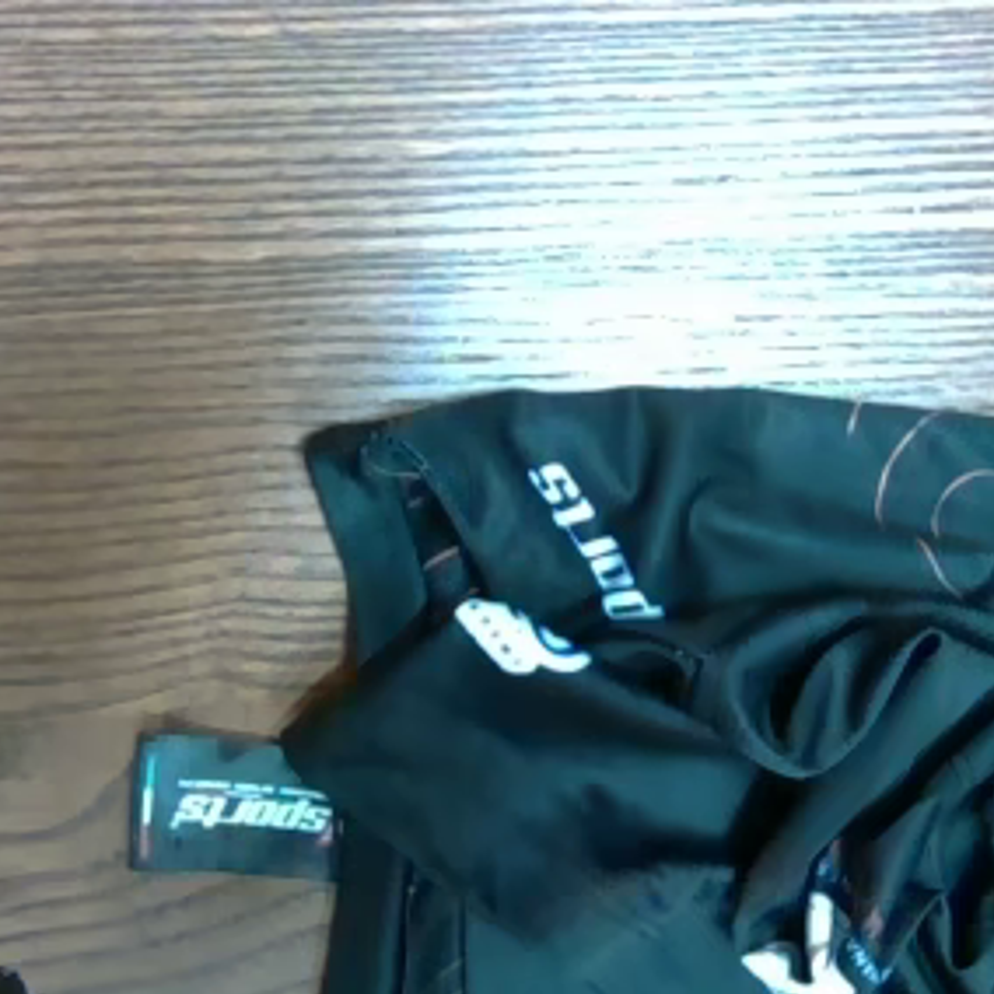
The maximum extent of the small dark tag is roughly 4.1 cm.
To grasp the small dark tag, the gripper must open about 2.9 cm.
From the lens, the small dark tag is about 24.5 cm away.
